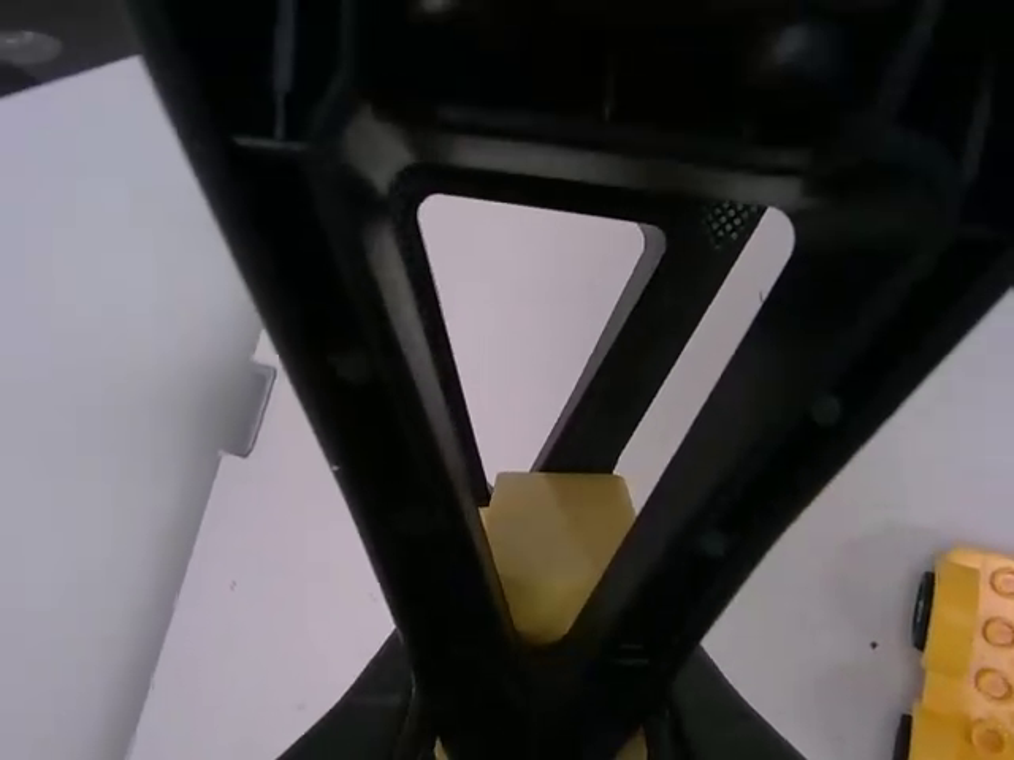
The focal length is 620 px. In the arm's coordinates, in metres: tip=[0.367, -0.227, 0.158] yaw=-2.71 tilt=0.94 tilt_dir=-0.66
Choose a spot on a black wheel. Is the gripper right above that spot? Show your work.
Black wheel: pixel (924, 597)
Spot straight below the gripper: (775, 607)
Gap right in the image: about 0.051 m
Gap up in the image: about 0.003 m
Image right, in the arm's axes = (cos(yaw), sin(yaw)) = (cos(-2.71), sin(-2.71)) = (-0.908, -0.418)
Image up, in the arm's axes = (-sin(yaw), cos(yaw)) = (0.418, -0.908)
Move = gap right * image right + gap up * image up = 0.051 * (-0.908, -0.418) + 0.003 * (0.418, -0.908) = (-0.045, -0.024) m
Goal = tip + move = (0.367, -0.227) + (-0.045, -0.024) = (0.322, -0.251) m
Length of the move = sqrt((-0.045)^2 + (-0.024)^2) = 0.051 m
Lined up (within 0.02 m)? 0.051 >= 0.02, so no
